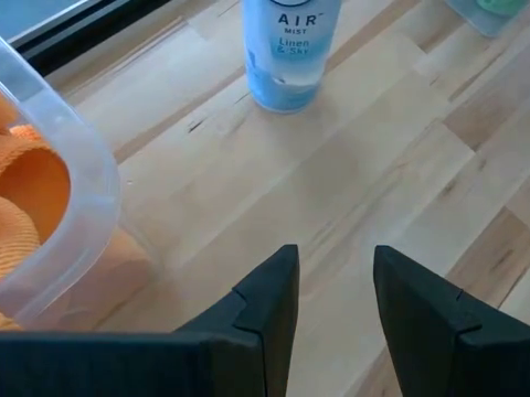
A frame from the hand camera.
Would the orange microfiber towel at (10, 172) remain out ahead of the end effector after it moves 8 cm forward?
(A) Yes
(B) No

B

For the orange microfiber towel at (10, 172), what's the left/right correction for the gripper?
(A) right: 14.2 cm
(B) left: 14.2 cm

B

